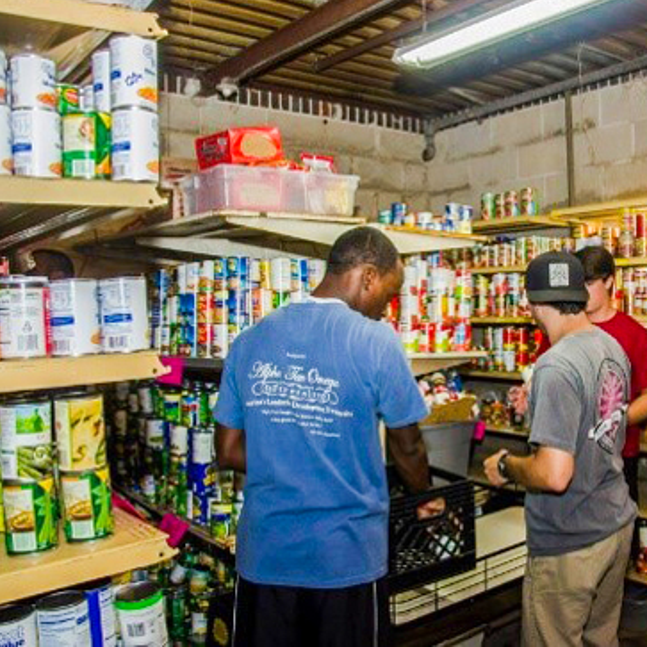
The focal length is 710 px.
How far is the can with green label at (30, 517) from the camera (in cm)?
166.9
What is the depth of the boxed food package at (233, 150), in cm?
290.7
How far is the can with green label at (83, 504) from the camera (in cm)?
174.5
